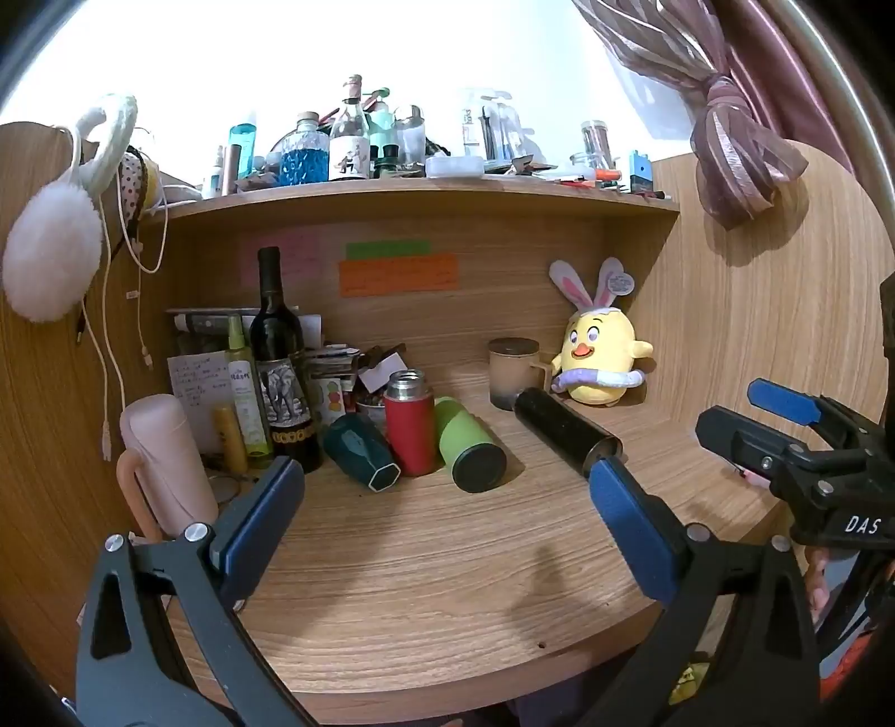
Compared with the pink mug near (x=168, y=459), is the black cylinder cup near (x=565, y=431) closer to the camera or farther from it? farther
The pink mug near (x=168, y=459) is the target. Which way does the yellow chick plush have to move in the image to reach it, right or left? left
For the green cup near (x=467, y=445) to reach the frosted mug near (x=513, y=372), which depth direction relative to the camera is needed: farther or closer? farther
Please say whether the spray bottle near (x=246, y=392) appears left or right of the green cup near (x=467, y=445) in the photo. left
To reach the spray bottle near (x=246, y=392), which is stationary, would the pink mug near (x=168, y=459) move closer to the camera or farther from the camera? farther
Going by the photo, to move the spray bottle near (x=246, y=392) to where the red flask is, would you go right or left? right
